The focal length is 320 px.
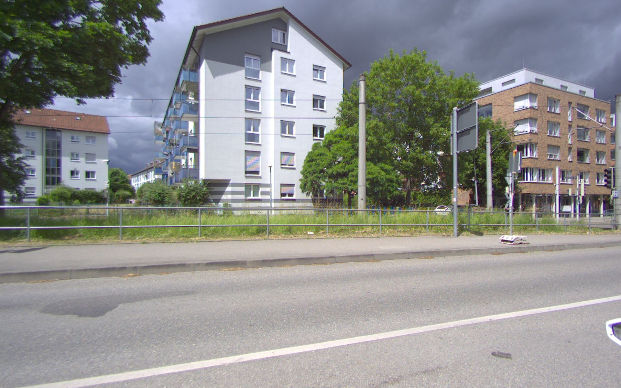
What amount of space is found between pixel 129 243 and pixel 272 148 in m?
20.5

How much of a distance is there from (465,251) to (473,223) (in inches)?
228

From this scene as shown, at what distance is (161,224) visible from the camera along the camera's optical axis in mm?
8884

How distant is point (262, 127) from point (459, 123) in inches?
771

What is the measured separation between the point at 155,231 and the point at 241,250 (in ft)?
12.6

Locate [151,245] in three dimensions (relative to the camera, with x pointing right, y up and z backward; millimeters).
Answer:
(-3914, -1147, -7744)

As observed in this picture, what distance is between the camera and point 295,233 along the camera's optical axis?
1019cm

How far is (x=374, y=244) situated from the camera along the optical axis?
855cm

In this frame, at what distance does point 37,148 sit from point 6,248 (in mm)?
53724

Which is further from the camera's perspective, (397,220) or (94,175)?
(94,175)

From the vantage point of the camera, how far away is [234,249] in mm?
7408

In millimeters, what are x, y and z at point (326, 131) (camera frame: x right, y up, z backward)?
(1226, 5538, -28247)

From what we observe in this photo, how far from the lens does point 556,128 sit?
1558 inches

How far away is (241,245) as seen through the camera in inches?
321

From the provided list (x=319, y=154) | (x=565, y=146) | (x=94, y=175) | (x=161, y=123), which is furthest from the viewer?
(x=94, y=175)

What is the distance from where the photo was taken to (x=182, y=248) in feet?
24.3

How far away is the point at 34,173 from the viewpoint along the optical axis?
47421 millimetres

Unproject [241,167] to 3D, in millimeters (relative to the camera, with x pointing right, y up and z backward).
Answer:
(-6112, 2373, -27065)

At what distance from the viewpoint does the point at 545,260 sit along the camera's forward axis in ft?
25.6

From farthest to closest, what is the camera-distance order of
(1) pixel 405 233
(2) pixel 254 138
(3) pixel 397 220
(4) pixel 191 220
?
(2) pixel 254 138 > (3) pixel 397 220 > (1) pixel 405 233 > (4) pixel 191 220

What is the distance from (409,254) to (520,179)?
37.4m

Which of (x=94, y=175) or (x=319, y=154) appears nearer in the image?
(x=319, y=154)

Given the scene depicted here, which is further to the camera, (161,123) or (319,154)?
(161,123)
